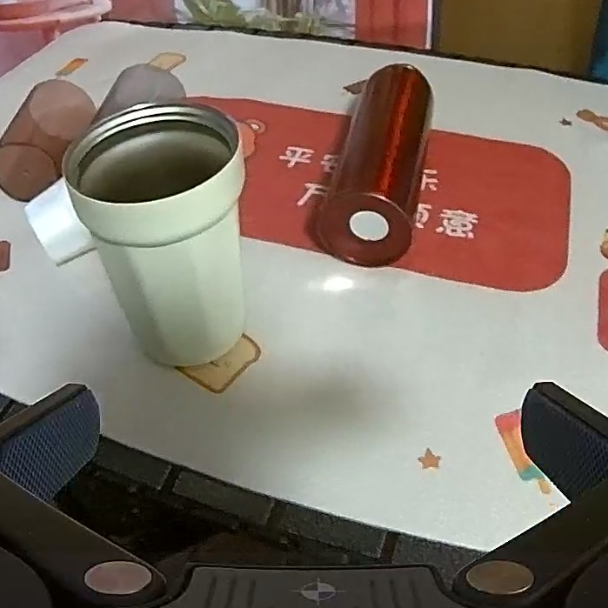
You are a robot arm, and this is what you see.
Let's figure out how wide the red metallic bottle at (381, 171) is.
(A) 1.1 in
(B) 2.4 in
B
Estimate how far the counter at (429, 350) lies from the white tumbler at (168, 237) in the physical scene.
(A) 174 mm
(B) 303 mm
A
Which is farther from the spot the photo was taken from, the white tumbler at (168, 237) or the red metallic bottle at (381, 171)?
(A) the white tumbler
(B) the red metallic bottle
B
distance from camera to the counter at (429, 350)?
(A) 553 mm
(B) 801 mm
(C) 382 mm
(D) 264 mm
C
